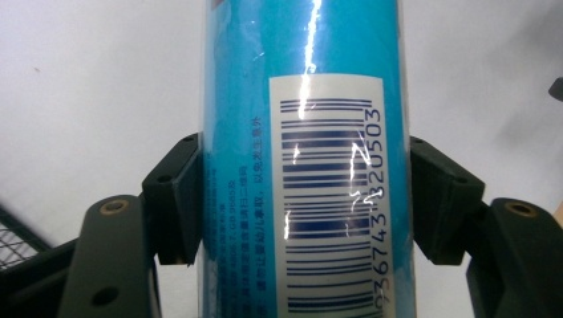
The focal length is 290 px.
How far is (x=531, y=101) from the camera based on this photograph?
0.225 m

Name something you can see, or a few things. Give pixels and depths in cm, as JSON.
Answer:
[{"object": "blue tube", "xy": [306, 159], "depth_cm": 6.8}, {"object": "white barcode label", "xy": [328, 199], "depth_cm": 6.7}]

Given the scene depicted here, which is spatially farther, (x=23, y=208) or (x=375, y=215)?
(x=23, y=208)

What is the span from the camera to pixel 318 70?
0.069 meters

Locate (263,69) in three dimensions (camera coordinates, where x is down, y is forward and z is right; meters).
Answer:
(-0.022, 0.071, -0.004)

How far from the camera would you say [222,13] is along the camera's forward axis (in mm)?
79

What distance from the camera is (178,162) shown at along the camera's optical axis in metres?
0.084

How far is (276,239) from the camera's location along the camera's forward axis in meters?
0.067

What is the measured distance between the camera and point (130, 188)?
0.659ft

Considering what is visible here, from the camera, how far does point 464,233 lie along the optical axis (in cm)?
7.9

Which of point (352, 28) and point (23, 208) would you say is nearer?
point (352, 28)

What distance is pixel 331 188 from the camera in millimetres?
67

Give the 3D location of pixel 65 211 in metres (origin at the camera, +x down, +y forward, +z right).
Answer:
(0.036, 0.197, -0.149)

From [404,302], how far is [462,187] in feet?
0.109

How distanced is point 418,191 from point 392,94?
0.033 meters

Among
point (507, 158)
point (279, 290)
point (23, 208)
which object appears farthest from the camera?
point (507, 158)

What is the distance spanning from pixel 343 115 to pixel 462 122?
19.6 centimetres

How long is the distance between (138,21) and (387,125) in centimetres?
21.5
